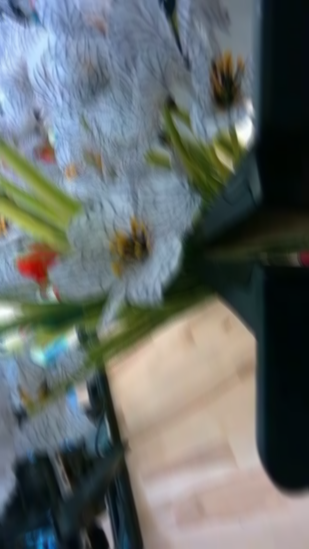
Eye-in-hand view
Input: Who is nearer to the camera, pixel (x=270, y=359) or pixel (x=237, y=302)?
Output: That would be pixel (x=270, y=359).
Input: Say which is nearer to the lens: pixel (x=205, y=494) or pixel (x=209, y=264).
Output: It looks like pixel (x=209, y=264) is nearer.
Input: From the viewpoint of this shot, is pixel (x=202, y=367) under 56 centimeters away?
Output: yes
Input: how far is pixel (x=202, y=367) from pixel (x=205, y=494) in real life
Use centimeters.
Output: Roughly 17.7 centimeters in a straight line.
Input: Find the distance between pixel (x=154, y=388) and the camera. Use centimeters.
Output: 52.3 centimeters or so.
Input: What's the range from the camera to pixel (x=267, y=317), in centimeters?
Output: Somewhere near 3.4 centimeters.
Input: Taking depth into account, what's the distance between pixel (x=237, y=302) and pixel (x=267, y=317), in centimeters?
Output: Around 3.2 centimeters, point to point.
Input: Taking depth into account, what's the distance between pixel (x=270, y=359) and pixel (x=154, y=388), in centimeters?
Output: I'd say 52.9 centimeters.
